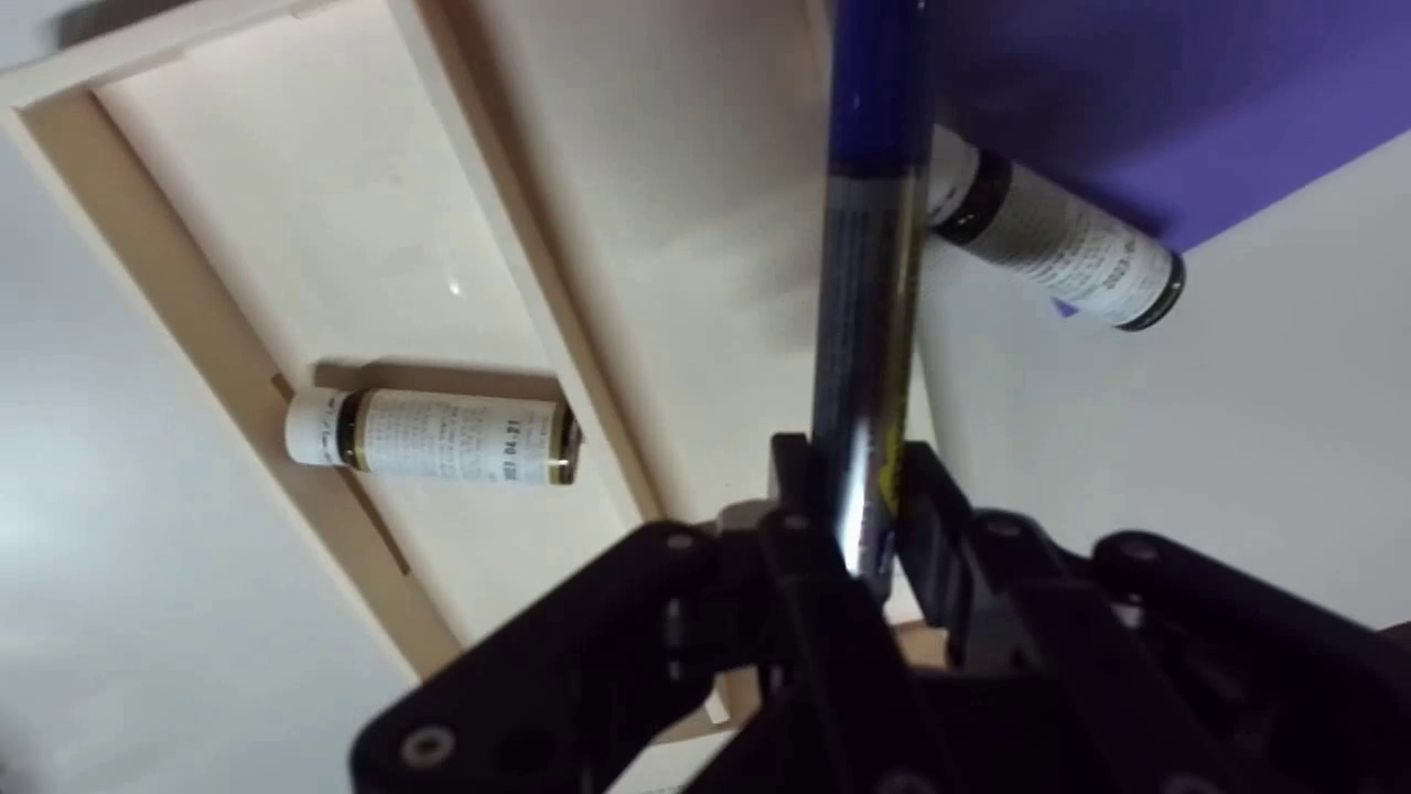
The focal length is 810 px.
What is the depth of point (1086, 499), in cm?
27.0
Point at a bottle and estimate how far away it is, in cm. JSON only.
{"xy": [384, 431], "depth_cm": 22.1}
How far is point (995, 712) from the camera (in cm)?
9.0
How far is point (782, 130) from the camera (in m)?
0.20
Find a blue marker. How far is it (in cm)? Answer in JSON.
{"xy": [879, 125], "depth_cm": 13.4}
